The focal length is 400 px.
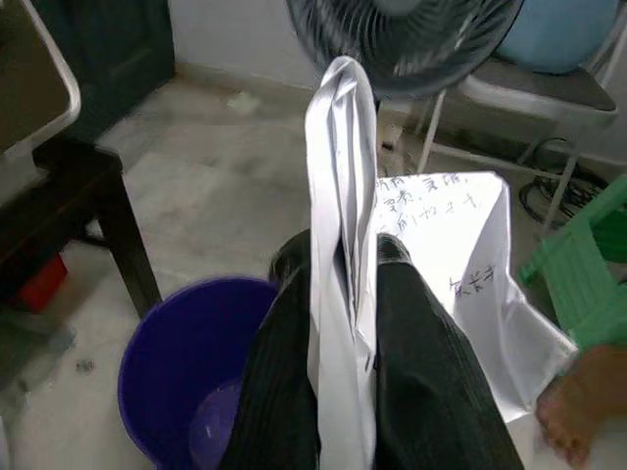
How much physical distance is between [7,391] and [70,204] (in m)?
0.508

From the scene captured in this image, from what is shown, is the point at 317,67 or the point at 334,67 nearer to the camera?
the point at 334,67

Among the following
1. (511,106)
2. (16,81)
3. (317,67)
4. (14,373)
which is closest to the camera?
(16,81)

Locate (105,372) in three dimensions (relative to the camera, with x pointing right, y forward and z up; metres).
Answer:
(-0.431, 0.815, -0.290)

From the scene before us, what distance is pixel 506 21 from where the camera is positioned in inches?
16.94

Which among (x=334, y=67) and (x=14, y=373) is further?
(x=14, y=373)

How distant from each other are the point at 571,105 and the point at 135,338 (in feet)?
3.403

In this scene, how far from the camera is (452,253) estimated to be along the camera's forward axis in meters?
0.134

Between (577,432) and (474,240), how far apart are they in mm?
882

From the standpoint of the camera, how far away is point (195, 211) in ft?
3.613

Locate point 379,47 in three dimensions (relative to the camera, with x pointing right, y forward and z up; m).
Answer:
(0.080, 0.481, 0.225)

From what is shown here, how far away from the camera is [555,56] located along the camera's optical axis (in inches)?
40.46

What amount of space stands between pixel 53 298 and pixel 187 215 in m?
0.368

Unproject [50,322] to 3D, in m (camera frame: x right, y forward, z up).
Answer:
(-0.569, 0.852, -0.196)

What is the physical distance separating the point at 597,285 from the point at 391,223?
2.906 ft

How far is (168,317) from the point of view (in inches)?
23.36

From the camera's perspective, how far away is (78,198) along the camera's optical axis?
0.527m

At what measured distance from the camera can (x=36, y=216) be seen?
0.483 meters

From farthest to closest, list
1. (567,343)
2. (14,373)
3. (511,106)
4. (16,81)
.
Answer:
(511,106)
(14,373)
(16,81)
(567,343)

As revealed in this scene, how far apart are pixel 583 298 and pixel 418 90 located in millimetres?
640

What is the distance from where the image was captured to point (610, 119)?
3.068 feet

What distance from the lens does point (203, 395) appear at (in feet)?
2.518

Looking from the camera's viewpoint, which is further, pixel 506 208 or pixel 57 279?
pixel 57 279
